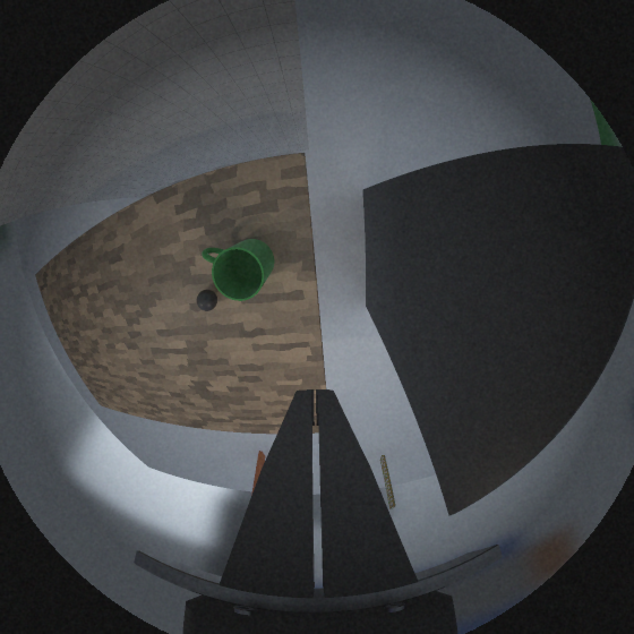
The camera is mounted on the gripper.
From the camera, the spot at pixel <233, 113> is more distant than the spot at pixel <502, 212> by 209 millimetres.
From the camera, the ball located at <206, 300> is more distant than the spot at pixel <257, 256> by 76 millimetres.
From the camera, the spot at pixel <341, 206> is more distant than the mug located at <240, 268> by 754 millimetres.
From the camera, the spot at pixel <339, 376> is more distant than the spot at pixel <448, 362> by 1278 millimetres.
